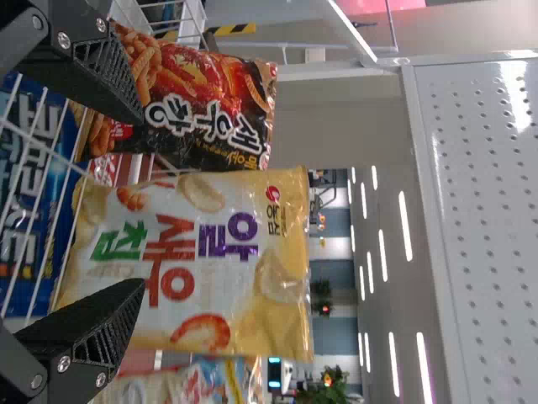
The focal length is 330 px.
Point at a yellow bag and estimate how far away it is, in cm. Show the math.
Position in the image: (202, 261)
Edge pixels: (65, 271), (307, 265)
Apparent size = √((307 − 65)² + (271 − 265)²) = 242 px
Actual size ≈ 21.7 cm
Distance from the camera = focal length × actual size / apparent size = 330 × 21.7 / 242 = 29.6 cm
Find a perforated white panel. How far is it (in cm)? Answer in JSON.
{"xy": [479, 168], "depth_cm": 35.2}
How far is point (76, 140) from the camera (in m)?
0.342
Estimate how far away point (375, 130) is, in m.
2.019
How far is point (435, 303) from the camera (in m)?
0.315
